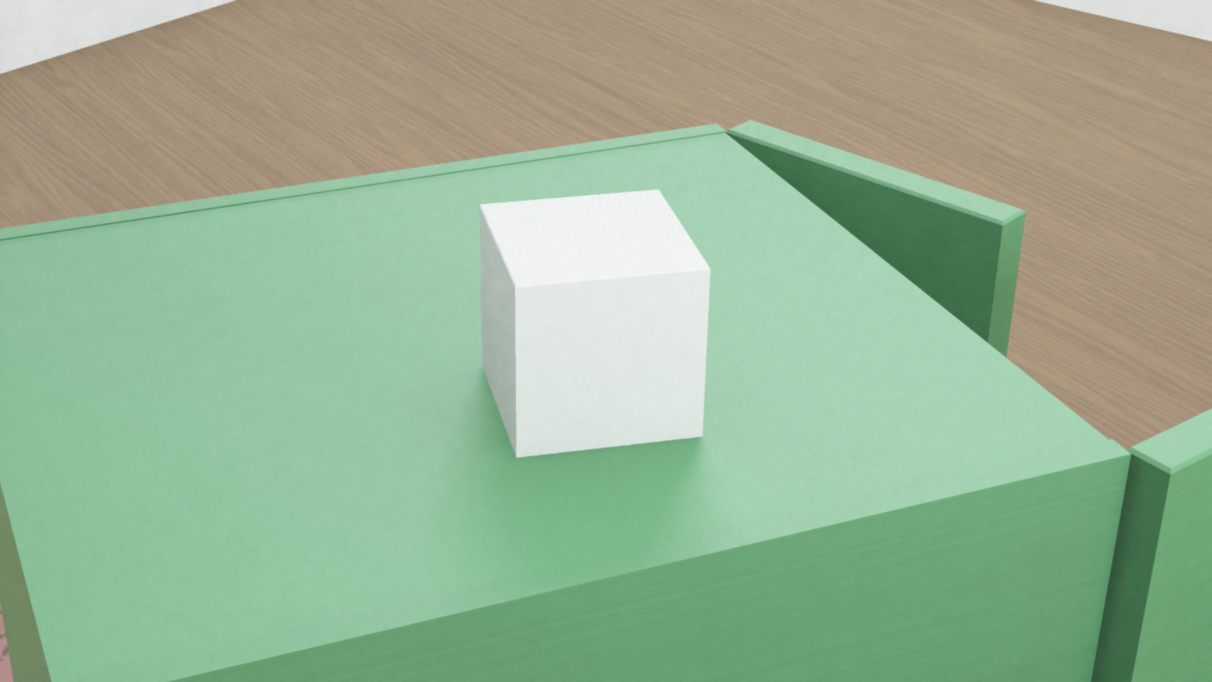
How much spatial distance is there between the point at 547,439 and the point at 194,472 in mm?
85

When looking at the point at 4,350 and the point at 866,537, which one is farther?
the point at 4,350

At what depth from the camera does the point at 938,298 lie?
61.1 centimetres

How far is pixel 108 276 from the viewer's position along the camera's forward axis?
54.0cm

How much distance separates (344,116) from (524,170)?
2.541 m

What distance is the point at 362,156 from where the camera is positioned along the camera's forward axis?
2.954m

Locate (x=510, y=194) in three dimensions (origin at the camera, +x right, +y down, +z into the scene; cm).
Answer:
(-3.0, -4.7, 59.6)

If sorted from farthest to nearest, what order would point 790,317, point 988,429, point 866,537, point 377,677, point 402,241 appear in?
1. point 402,241
2. point 790,317
3. point 988,429
4. point 866,537
5. point 377,677

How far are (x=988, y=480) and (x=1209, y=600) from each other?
9.0 centimetres

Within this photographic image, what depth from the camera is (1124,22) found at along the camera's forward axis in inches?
141.53

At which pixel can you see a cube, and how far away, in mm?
(593, 322), 444 mm

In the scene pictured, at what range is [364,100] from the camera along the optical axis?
3165 mm

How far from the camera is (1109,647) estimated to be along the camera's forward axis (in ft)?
1.609

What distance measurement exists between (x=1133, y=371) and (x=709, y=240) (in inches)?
75.64

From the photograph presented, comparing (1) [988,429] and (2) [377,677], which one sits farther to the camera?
(1) [988,429]

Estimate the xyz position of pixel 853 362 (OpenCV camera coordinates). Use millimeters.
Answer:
(66, 6, 502)

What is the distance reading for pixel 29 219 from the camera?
8.945ft

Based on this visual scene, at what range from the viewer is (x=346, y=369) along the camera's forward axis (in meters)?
0.494
